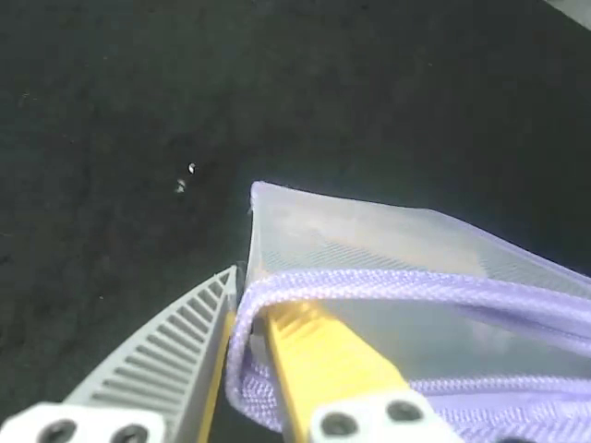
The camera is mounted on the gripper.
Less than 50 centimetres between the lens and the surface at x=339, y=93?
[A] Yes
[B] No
[A] Yes
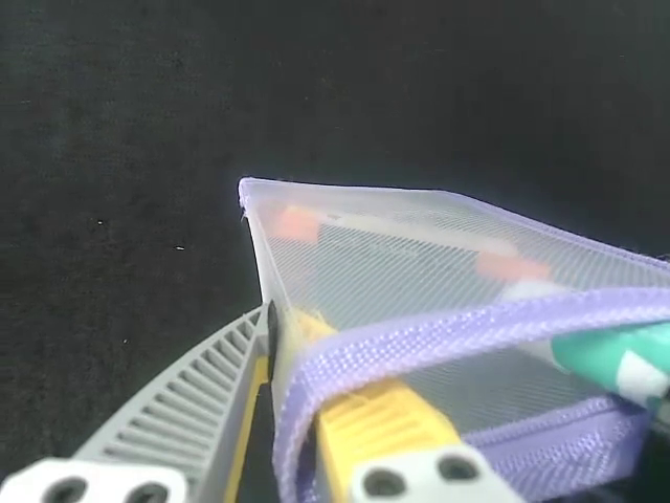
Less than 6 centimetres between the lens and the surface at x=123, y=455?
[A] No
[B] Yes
[A] No
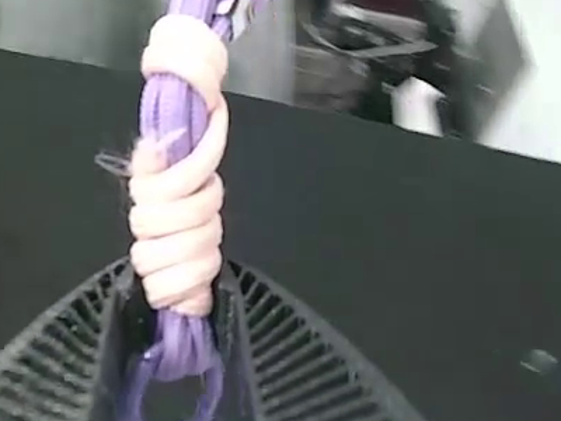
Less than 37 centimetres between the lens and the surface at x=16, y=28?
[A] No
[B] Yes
[A] No
